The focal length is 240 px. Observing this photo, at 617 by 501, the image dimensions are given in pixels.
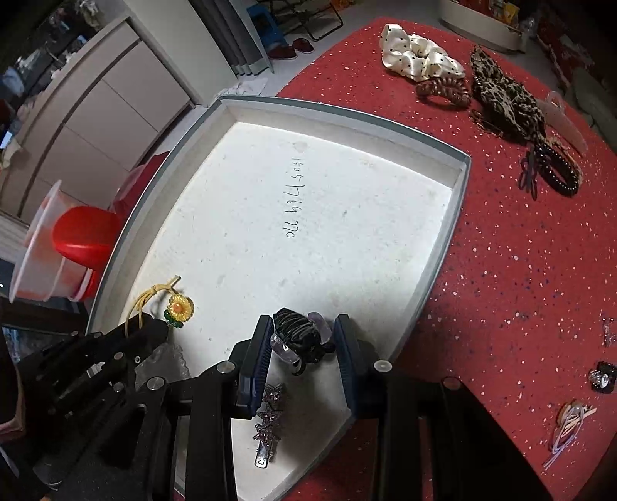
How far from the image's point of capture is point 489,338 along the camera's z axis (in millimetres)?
107

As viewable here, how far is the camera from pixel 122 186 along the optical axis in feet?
3.248

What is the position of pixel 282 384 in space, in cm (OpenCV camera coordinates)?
(-1.2, 7.2, 12.8)

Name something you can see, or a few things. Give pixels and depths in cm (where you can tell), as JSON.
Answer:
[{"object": "shallow white tray", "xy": [443, 216], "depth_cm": 12.9}, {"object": "red glitter cloth", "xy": [520, 269]}]

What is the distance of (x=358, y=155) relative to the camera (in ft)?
0.501

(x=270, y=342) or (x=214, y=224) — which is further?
(x=214, y=224)

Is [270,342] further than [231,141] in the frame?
No

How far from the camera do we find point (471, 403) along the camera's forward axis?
0.051m

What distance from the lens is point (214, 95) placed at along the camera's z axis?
1090 mm

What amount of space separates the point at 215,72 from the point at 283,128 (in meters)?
1.367

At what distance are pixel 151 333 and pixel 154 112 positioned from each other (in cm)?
141.8

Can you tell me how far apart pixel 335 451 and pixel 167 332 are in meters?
0.142

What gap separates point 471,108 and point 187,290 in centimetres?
29.4

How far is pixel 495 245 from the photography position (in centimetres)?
11.8

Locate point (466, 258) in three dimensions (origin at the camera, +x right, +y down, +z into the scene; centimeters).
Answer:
(10.3, -0.3, 12.2)

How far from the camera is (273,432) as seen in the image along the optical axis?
120 mm

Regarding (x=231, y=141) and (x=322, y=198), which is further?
(x=231, y=141)

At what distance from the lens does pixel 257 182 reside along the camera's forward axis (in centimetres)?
16.7
